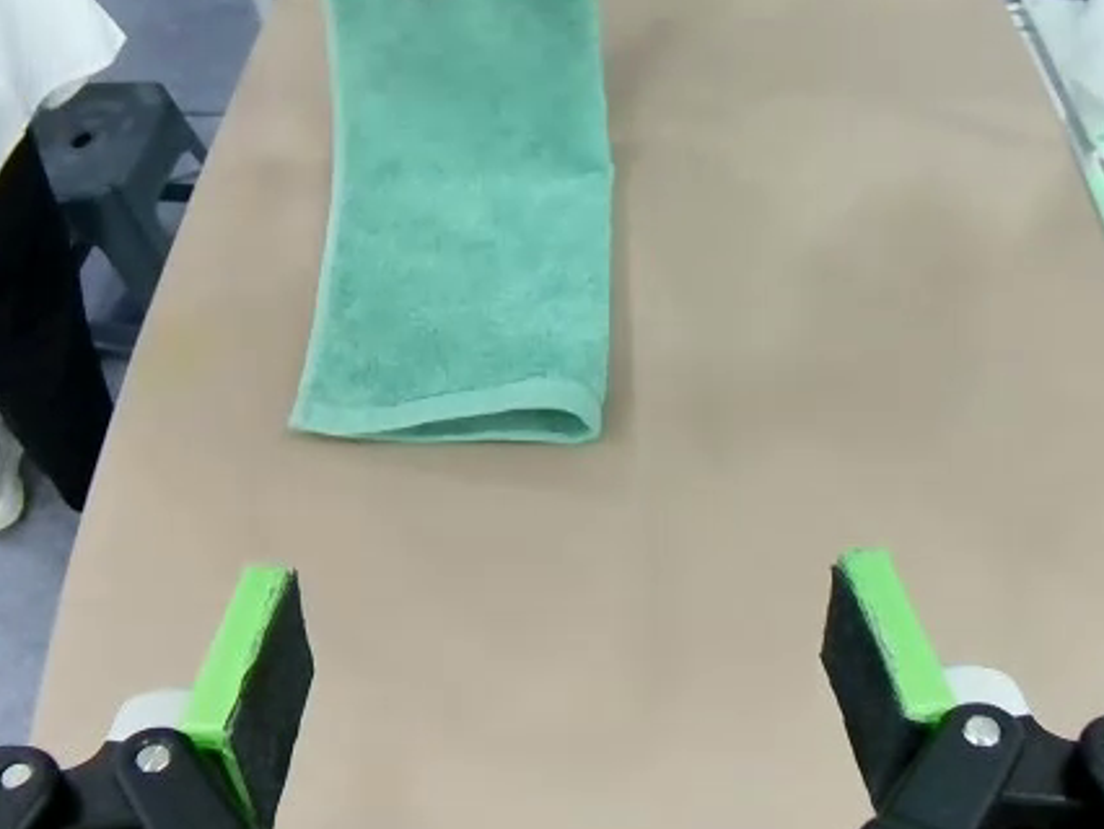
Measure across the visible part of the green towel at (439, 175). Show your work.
True size ≈ 17.4 cm
Edges: (336, 173), (611, 180)
Size in the image = √((611 − 336)² + (180 − 173)²) = 275 px
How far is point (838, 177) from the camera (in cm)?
57.3
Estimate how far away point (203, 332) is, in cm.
52.7
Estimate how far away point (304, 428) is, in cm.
48.2
